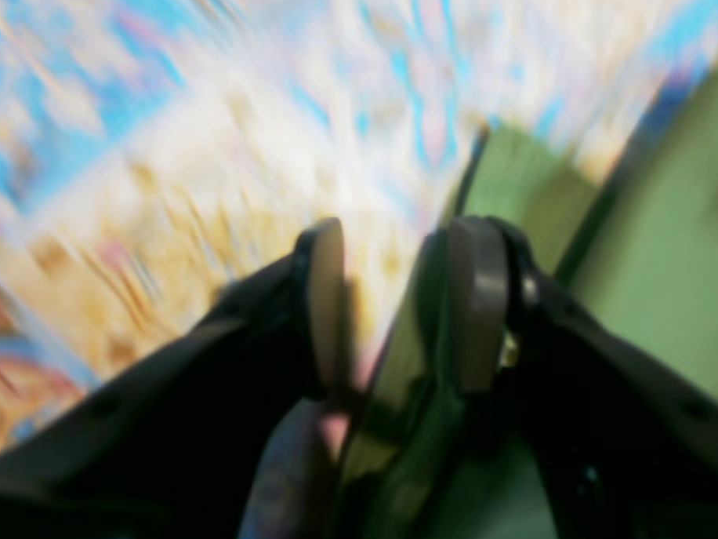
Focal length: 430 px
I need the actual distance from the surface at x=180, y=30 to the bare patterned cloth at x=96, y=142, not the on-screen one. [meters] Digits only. 0.044
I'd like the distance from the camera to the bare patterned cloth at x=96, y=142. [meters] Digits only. 0.138
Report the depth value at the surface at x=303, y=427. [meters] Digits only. 0.126
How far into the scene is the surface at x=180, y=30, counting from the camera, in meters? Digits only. 0.143
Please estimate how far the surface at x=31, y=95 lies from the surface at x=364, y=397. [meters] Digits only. 0.135
